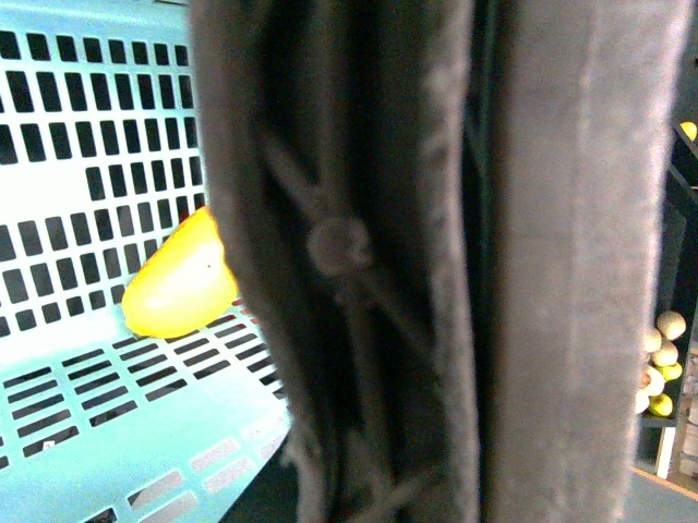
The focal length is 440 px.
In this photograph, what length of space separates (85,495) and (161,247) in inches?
6.02

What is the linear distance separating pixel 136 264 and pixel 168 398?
0.098m

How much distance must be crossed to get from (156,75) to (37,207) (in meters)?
0.105

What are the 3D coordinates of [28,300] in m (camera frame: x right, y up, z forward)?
(-0.196, -0.020, 0.264)

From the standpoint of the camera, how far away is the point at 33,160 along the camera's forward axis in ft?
0.786

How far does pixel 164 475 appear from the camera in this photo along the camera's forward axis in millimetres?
206

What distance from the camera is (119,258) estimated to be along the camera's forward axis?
11.24 inches

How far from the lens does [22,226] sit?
24.7 cm

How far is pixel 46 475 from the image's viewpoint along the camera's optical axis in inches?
8.00

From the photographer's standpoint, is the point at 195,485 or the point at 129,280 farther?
the point at 129,280

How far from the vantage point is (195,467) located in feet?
0.694

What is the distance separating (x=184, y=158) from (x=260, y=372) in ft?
0.493

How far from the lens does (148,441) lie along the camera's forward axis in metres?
0.223

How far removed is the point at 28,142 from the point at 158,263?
3.82 inches

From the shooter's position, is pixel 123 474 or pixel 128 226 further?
pixel 128 226

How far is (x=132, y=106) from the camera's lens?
0.262m

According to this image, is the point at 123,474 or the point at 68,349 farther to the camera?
the point at 68,349

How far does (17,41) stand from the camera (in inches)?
8.61

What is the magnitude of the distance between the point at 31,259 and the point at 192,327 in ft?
0.338

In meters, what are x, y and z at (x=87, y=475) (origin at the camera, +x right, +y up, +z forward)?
(-0.123, -0.099, 0.204)

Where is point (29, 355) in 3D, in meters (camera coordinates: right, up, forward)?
(-0.199, -0.055, 0.269)
